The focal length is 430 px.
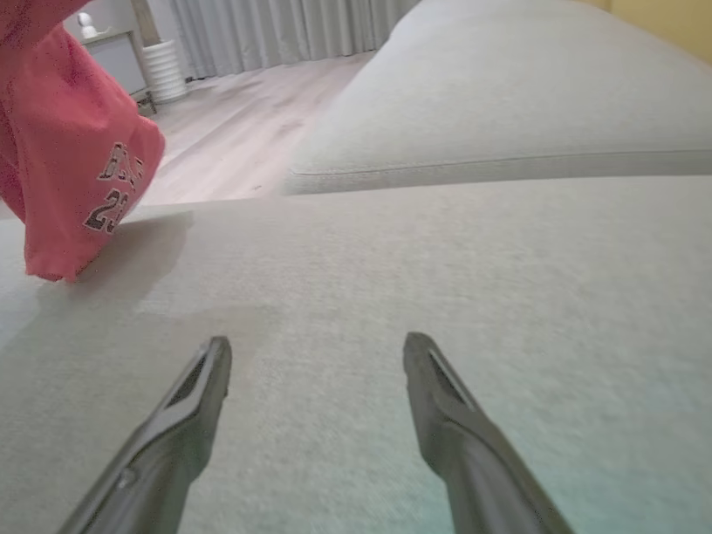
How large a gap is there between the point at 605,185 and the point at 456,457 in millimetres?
284

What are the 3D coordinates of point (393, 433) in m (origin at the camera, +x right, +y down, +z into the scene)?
(0.013, 0.057, 0.144)

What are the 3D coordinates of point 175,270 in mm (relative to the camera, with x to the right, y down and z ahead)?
(-113, 2, 261)

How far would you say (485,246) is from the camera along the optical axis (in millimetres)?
238

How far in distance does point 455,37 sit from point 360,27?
2.831 meters

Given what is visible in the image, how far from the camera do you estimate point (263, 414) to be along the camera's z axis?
0.510ft

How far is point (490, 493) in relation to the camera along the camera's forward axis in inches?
2.59

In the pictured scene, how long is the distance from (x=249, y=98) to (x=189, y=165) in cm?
112.5

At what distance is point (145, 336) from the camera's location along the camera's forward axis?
20.4 cm

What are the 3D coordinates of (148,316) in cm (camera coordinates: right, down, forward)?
(-11.1, 2.6, 21.9)

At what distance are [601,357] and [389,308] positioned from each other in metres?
0.084

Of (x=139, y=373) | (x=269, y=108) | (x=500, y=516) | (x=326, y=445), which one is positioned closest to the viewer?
(x=500, y=516)

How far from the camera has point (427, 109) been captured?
1.812 ft

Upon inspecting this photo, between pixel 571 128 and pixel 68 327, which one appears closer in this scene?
pixel 68 327

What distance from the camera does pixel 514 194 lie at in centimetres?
30.6

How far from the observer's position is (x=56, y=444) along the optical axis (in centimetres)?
15.6

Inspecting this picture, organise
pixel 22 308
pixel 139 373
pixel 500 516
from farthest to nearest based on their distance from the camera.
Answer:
pixel 22 308
pixel 139 373
pixel 500 516

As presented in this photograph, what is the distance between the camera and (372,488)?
0.128 metres

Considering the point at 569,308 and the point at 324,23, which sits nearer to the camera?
the point at 569,308

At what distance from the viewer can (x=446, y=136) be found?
50.1cm

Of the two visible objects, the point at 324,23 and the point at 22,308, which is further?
the point at 324,23

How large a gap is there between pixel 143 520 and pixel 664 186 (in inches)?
13.11

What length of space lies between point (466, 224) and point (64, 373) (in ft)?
0.757
